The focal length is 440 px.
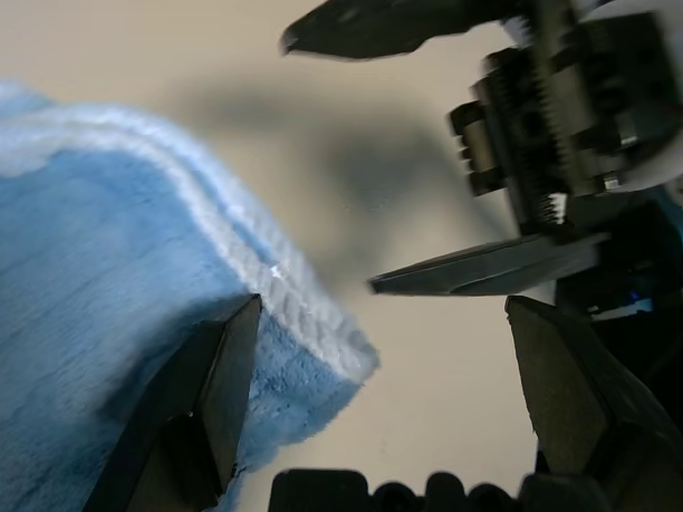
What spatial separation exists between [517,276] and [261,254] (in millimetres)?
86

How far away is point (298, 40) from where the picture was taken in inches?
5.59

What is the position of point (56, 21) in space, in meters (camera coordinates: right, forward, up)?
(-0.113, 0.176, 0.093)

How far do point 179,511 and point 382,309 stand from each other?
160 mm

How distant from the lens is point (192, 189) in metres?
0.138

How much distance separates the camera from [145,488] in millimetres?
65

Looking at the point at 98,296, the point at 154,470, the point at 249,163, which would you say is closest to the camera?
the point at 154,470

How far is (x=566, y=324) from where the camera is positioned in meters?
0.098

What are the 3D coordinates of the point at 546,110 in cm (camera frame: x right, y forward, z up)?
(6.5, 14.0, 4.6)

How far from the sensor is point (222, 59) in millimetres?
226

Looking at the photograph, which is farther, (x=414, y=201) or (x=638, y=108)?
(x=414, y=201)

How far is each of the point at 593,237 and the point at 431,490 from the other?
0.388 ft

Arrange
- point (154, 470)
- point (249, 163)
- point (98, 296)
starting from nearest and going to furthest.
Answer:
point (154, 470) → point (98, 296) → point (249, 163)

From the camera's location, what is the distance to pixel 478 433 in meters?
0.236

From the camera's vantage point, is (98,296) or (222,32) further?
(222,32)

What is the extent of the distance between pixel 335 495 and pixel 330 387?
6.8 cm

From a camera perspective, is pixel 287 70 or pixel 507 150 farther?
pixel 287 70

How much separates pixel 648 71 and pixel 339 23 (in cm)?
9.3

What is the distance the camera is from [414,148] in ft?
1.009

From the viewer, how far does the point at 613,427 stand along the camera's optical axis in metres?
0.072

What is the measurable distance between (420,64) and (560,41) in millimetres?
251

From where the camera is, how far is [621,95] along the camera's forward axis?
12.4 centimetres

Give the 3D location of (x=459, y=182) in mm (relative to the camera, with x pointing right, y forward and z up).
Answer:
(87, 328, 55)
